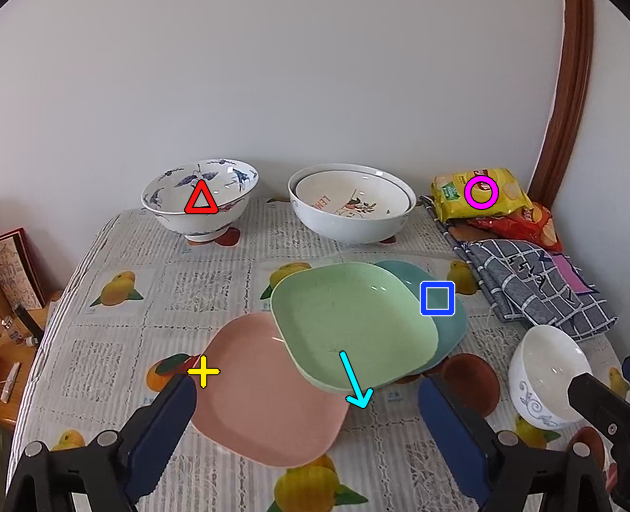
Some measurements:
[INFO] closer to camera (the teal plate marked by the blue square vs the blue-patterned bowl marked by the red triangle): The teal plate.
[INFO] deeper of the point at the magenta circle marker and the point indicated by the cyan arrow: The point at the magenta circle marker.
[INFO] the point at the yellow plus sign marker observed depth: 24.8 cm.
